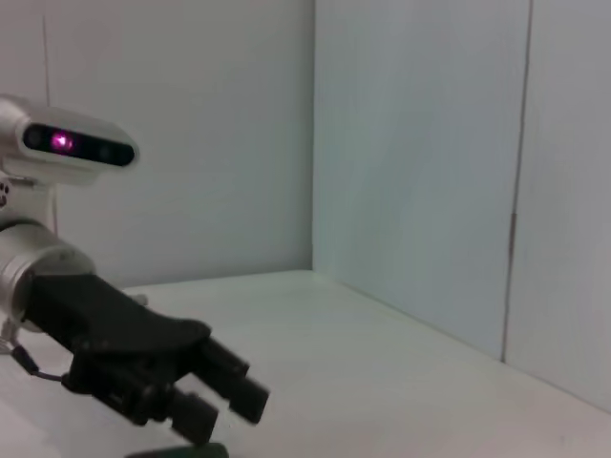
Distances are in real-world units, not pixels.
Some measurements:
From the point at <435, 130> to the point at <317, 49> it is 28 cm.
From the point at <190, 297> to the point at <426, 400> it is 38 cm.
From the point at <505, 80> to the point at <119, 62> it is 48 cm.
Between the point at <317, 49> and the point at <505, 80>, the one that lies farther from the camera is the point at <317, 49>.
